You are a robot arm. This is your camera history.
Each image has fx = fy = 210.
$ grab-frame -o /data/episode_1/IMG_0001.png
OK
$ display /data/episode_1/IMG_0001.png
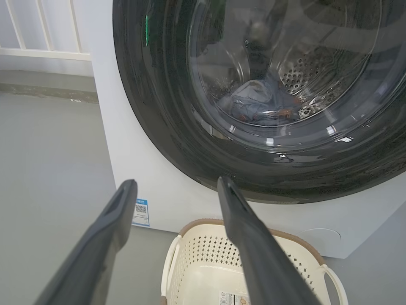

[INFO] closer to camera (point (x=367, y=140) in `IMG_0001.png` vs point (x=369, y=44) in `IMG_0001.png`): Point (x=369, y=44) in `IMG_0001.png`.
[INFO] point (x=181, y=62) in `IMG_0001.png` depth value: 0.280 m.
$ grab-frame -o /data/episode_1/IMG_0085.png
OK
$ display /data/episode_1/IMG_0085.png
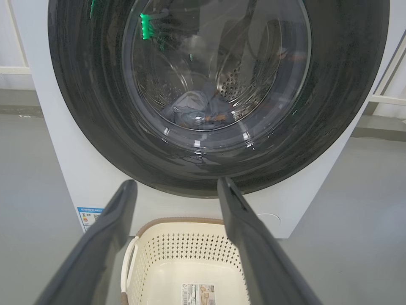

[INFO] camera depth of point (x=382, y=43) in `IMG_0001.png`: 0.267 m.
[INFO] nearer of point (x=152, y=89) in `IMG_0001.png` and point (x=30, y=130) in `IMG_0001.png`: Point (x=152, y=89) in `IMG_0001.png`.
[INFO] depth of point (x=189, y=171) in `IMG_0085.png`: 0.390 m.
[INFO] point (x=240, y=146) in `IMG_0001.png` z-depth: 0.346 m.
